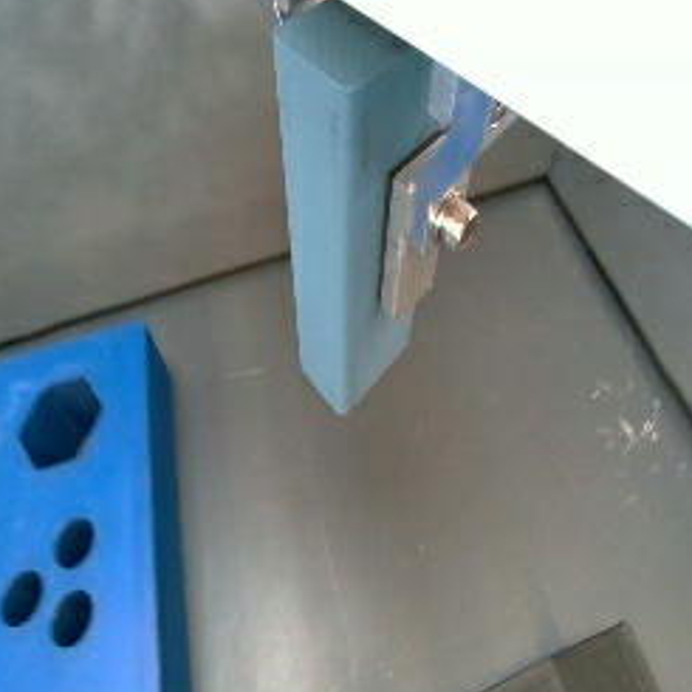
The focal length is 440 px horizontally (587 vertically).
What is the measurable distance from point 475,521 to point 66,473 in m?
0.231

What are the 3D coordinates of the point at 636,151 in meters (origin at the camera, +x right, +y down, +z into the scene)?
(0.041, -0.021, 0.062)

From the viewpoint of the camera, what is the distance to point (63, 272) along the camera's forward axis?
0.313 metres

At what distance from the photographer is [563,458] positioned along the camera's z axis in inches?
11.29

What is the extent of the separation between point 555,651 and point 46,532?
26.9cm

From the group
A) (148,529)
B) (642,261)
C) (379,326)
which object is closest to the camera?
(379,326)

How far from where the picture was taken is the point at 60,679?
0.621 ft

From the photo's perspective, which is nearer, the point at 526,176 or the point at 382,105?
the point at 382,105

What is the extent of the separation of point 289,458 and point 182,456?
70 millimetres

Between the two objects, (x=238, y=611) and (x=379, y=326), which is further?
(x=238, y=611)

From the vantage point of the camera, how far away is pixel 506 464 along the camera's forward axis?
0.285 meters

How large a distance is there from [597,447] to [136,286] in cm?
33.4

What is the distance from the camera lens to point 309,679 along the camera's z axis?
0.234 metres

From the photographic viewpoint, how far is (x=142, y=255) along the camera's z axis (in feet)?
1.063

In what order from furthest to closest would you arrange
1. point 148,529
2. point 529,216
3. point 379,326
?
point 529,216, point 148,529, point 379,326

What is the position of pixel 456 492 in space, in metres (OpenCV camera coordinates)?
(0.069, 0.069, 0.277)

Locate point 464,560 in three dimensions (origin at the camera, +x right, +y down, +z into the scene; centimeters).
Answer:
(7.0, 9.5, 26.0)

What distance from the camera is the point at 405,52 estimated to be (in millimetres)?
98

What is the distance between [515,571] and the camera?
257 millimetres

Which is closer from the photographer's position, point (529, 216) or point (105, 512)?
point (105, 512)

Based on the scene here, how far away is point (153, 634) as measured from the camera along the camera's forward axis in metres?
0.197

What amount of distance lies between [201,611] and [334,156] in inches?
8.58
